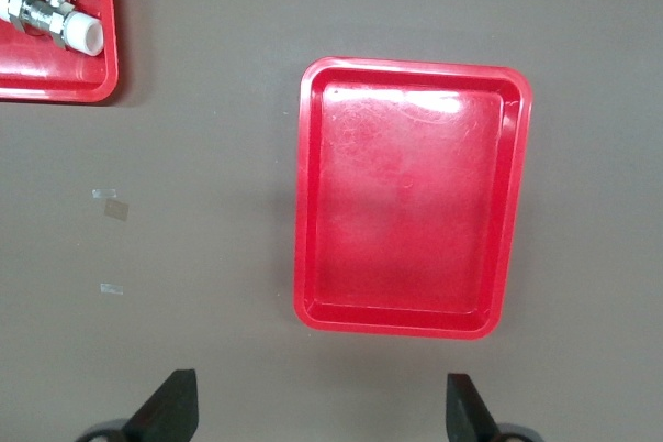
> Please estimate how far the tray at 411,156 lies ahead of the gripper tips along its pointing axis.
Approx. 37.1 centimetres.
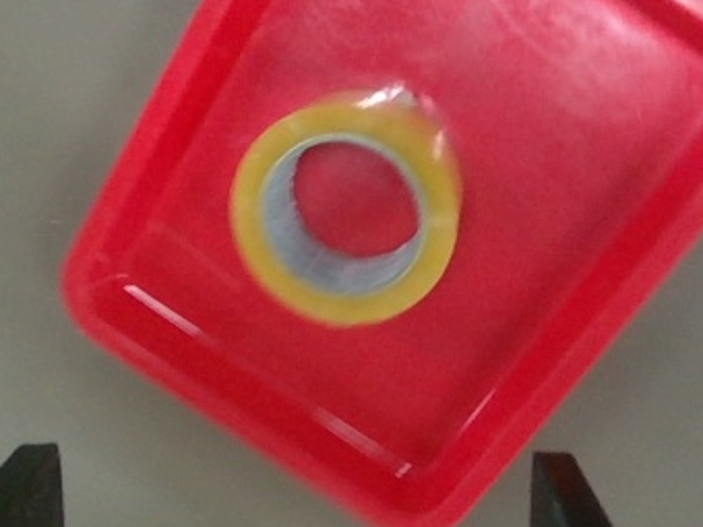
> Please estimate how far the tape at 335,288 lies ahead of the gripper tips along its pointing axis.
Approx. 24.5 centimetres.
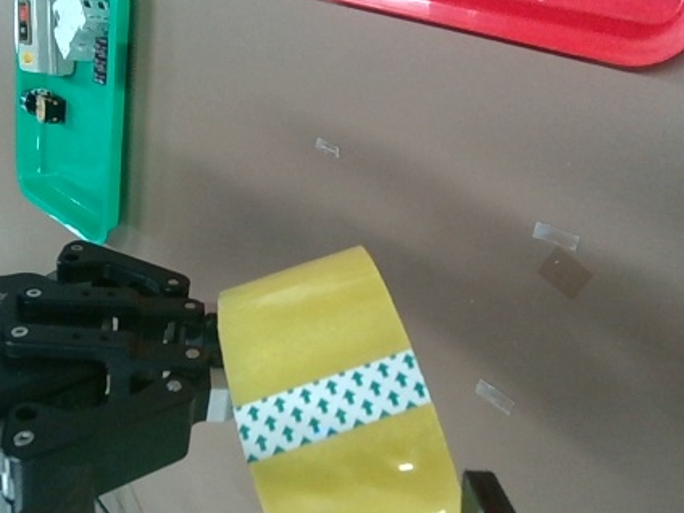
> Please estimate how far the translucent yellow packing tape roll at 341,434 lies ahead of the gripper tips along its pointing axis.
Approx. 4.2 centimetres.
